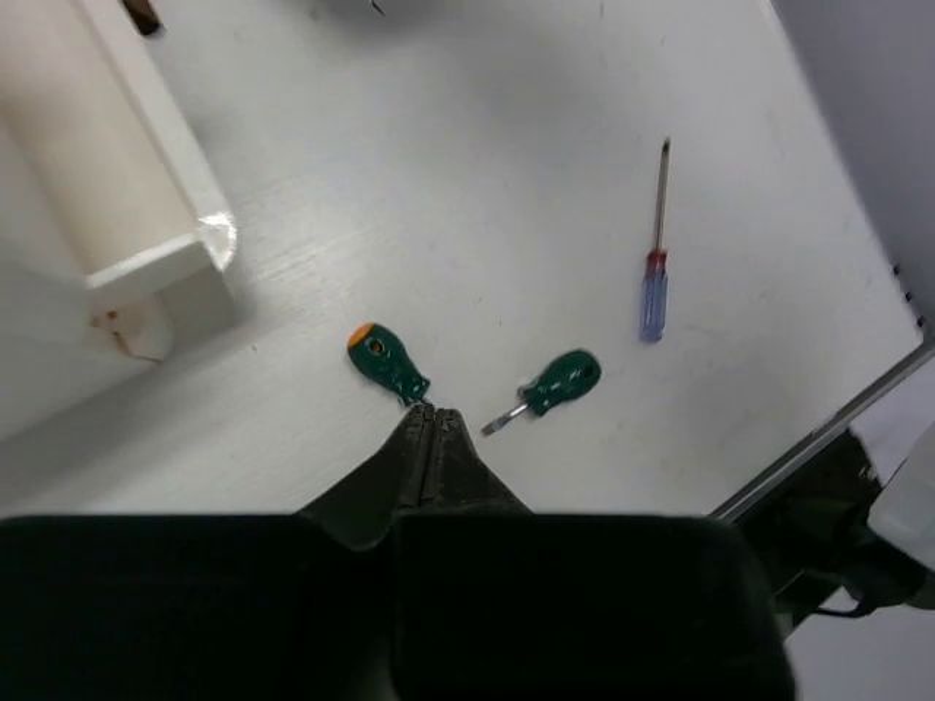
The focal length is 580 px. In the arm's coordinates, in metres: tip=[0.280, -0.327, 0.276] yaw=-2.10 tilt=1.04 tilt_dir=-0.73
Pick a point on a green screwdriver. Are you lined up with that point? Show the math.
Green screwdriver: pixel (377, 354)
Spot straight below the gripper: (328, 424)
Offset right in the picture ≈ 0.026 m
Offset up in the picture ≈ 0.045 m
Picture right, in the arm's axes = (cos(yaw), sin(yaw)) = (cos(-2.10), sin(-2.10)) = (-0.505, -0.863)
Picture up, in the arm's axes = (-sin(yaw), cos(yaw)) = (0.863, -0.505)
Move = offset right × picture right + offset up × picture up = 0.026 × (-0.505, -0.863) + 0.045 × (0.863, -0.505) = (0.026, -0.045) m
New position = tip + move = (0.280, -0.327) + (0.026, -0.045) = (0.306, -0.372) m
Distance to move = √(0.026² + (-0.045)²) = 0.052 m
Lined up (within 0.02 m)? 0.052 ≥ 0.02, so no
